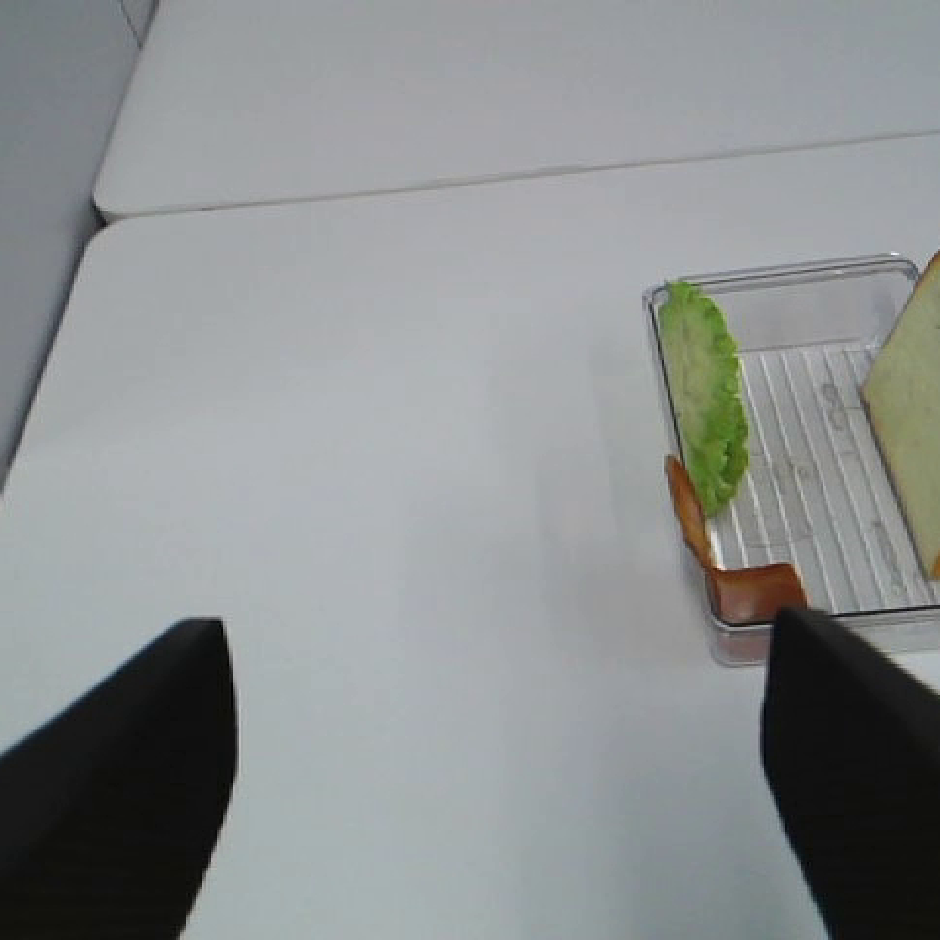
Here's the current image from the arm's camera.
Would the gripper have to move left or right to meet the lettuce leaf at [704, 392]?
I'd say right.
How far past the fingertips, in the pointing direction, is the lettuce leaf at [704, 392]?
Approximately 0.300 m.
